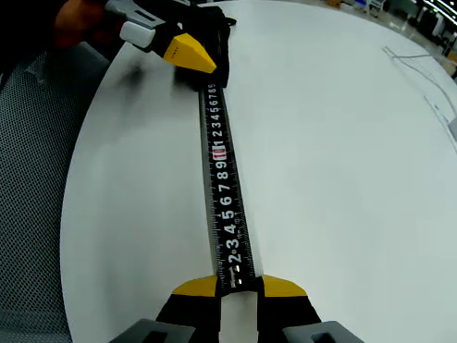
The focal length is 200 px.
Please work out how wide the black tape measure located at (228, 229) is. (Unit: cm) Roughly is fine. 2 cm
